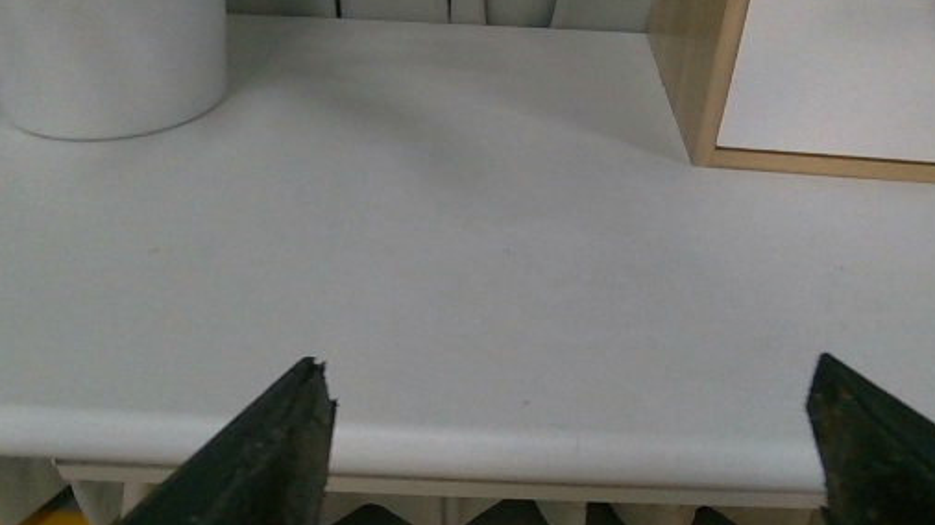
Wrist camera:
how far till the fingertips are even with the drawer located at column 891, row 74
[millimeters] 325 millimeters.
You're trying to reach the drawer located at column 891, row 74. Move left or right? Right.
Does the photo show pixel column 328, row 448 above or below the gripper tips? Below.
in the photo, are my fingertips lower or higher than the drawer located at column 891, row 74 Lower.
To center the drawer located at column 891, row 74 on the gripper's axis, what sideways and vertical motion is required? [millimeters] Right by 218 millimeters; down by 58 millimeters.
